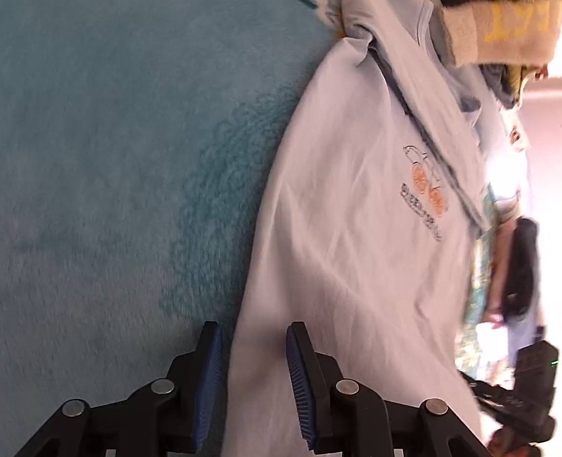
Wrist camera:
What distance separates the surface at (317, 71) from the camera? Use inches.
6.7 in
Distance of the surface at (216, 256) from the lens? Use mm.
131 mm
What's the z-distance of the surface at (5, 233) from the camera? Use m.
0.072 m
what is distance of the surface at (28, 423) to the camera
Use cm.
6.9 cm
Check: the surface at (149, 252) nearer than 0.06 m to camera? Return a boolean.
false
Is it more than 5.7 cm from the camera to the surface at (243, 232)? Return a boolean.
true
